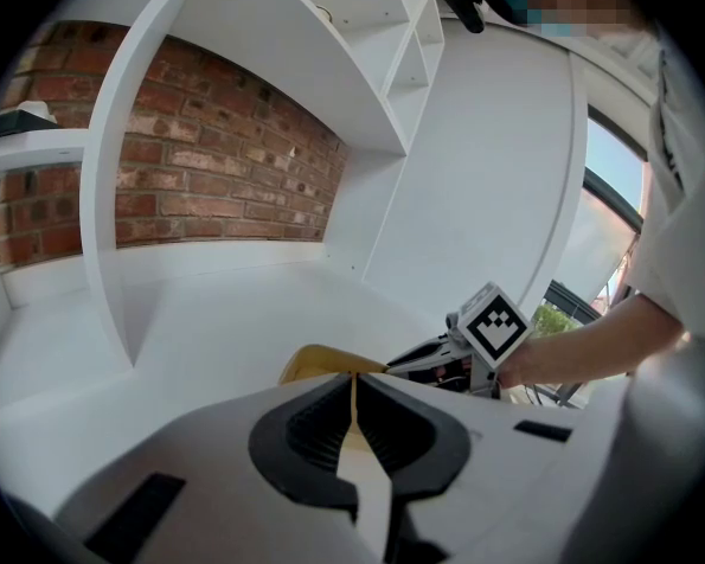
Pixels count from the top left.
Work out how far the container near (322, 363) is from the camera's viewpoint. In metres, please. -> Roughly 0.250 metres.
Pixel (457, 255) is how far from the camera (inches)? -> Roughly 22.4 inches.
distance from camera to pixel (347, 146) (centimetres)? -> Roughly 74.4 centimetres.
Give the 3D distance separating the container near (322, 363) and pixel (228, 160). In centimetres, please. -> Roughly 55.1 centimetres.
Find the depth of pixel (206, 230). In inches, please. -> Roughly 16.3 inches.
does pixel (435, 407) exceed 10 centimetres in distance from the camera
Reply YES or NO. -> NO.
